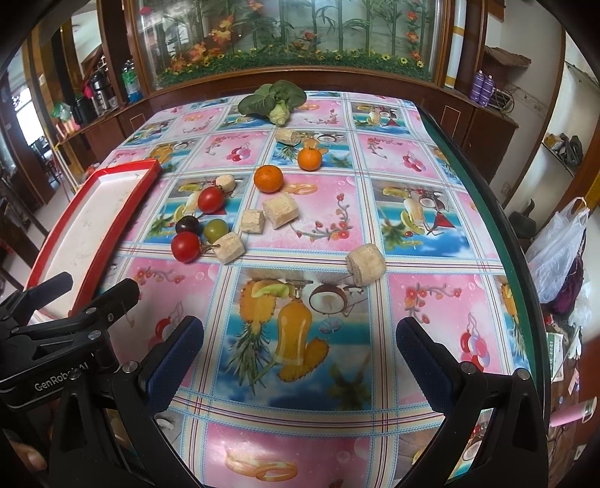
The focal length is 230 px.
**I'm trying to figure out if point (268, 297) or point (288, 429) is closer to the camera. Which?**
point (288, 429)

**So how far away from us is point (316, 175) in this picture?**
0.297m

**What's the depth of point (207, 385) in this frame?**
0.150m

